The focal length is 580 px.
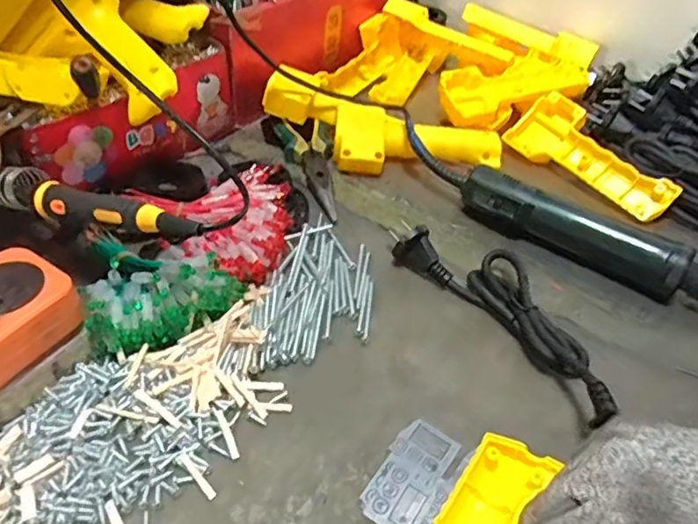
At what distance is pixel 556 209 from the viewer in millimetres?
469

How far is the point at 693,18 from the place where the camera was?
78.3 cm

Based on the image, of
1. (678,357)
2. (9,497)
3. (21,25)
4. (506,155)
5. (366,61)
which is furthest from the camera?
(366,61)

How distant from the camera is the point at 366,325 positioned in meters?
0.405

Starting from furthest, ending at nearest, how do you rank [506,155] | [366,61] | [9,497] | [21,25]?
1. [366,61]
2. [506,155]
3. [21,25]
4. [9,497]

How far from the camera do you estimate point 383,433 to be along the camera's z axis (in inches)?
13.76

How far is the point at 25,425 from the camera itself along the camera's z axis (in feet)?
1.074

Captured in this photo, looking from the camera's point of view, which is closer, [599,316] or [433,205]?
[599,316]

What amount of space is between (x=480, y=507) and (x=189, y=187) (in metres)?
0.363

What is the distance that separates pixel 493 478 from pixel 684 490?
0.120 meters

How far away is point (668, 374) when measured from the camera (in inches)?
15.53

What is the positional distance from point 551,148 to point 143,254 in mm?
403

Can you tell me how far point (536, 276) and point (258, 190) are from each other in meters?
0.234

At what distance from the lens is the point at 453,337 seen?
0.408 meters

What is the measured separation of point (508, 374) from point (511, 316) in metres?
0.043

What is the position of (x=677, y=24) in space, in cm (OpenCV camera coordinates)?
(46.0, -33.3, 80.8)

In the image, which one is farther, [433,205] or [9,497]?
[433,205]

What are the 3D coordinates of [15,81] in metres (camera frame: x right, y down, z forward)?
(-0.242, -0.131, 0.419)

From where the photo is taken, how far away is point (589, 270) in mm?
466

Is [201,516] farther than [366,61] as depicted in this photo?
No

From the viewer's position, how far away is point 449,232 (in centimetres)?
49.2

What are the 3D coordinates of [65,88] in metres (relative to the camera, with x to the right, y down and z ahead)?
(-0.207, -0.127, 0.421)

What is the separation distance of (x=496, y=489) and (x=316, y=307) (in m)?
0.169
